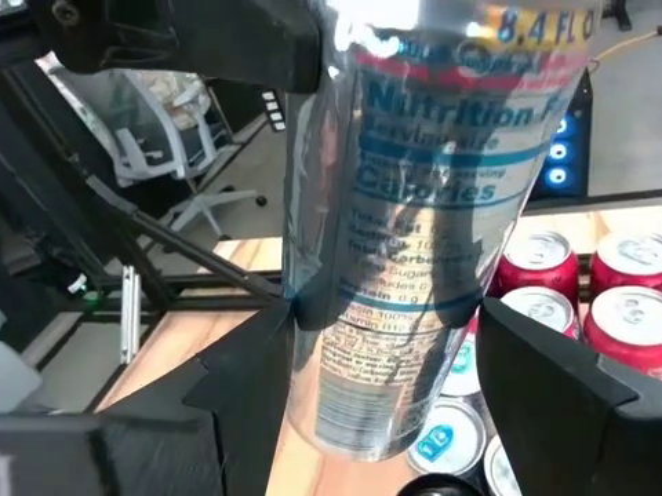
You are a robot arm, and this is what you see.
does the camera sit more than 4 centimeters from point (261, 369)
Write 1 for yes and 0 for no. 1
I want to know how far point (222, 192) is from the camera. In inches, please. 116.2 inches
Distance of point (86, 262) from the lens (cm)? 84.1 centimeters
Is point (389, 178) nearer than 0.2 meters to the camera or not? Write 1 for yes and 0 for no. 1
